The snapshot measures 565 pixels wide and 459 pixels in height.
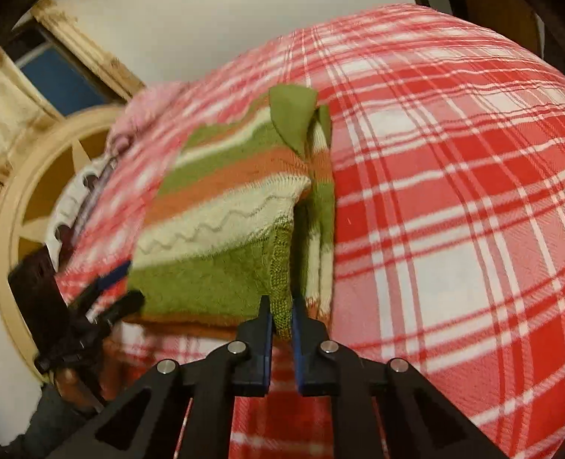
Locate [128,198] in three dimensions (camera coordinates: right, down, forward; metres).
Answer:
(-0.352, -0.076, 0.433)

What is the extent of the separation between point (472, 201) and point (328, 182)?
0.363 ft

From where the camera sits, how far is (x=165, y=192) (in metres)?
0.229

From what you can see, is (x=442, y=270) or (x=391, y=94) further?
(x=391, y=94)

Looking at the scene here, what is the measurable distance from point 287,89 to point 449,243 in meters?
0.224

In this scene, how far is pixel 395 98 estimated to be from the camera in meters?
0.205

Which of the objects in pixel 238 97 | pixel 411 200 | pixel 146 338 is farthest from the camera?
pixel 238 97

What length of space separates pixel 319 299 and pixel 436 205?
10.0cm

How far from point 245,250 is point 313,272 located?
0.043 meters

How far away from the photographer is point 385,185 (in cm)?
15.6

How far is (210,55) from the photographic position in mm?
1282

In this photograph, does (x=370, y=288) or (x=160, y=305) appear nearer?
(x=370, y=288)

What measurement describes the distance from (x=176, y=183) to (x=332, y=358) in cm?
22.6

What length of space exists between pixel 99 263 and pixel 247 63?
758 millimetres

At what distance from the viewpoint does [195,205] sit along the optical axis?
0.603ft

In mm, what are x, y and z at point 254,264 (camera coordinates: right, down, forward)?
(-16, 20, 132)

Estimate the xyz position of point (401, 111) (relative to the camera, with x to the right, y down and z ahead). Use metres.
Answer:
(0.123, -0.124, 0.191)

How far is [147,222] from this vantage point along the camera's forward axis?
0.213m

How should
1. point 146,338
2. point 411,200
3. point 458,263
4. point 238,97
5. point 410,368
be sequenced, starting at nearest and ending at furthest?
point 410,368, point 458,263, point 411,200, point 146,338, point 238,97

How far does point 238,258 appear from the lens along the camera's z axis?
14.0 cm

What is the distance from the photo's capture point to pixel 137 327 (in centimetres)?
19.8

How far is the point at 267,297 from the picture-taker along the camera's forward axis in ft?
0.383

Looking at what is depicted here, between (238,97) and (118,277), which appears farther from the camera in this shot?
(238,97)
